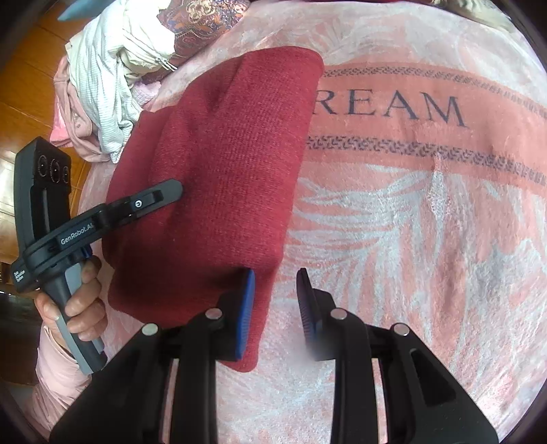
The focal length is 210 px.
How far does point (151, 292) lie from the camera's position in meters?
0.151

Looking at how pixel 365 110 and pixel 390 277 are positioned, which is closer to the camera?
pixel 390 277

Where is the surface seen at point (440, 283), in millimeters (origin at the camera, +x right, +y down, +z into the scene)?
(116, 41, 108)

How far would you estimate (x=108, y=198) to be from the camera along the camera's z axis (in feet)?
0.836

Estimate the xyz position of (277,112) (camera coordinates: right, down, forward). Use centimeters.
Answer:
(0.2, -8.5, 14.3)

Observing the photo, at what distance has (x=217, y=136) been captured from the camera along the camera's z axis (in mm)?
146

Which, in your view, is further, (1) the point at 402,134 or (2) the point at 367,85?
(2) the point at 367,85

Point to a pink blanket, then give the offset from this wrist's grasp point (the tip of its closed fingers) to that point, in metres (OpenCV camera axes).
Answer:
(410, 239), offset (0.095, -0.026, -0.004)

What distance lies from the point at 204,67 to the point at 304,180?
36.6 cm

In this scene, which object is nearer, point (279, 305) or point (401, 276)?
point (401, 276)

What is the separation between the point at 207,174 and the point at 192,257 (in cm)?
6.0

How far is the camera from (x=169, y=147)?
0.161 meters

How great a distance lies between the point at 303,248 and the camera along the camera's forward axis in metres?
0.156

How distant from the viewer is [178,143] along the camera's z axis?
6.31 inches

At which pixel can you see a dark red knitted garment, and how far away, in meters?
(219, 178), 0.140 meters

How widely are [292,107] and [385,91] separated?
103 mm

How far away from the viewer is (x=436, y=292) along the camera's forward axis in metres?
0.109

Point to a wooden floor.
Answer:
[31,85]

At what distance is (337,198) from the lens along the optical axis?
0.154m

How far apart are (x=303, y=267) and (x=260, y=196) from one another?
0.060 meters
